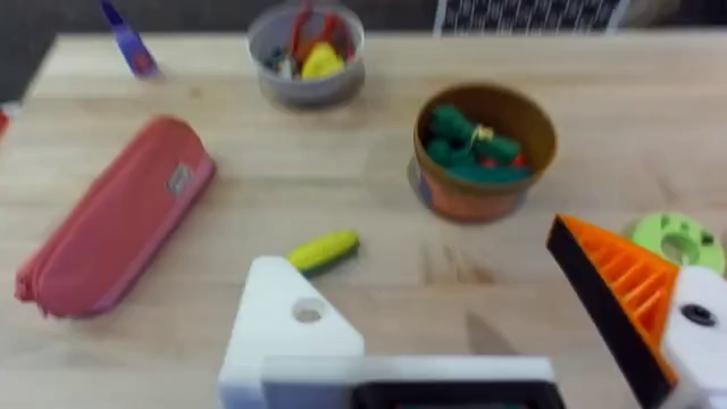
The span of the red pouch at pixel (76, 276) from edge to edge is 9.3 cm.
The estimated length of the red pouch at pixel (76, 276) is 23.3 cm.
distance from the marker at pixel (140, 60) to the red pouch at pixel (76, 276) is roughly 35.5 cm
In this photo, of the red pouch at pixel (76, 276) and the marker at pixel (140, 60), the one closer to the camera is the red pouch.
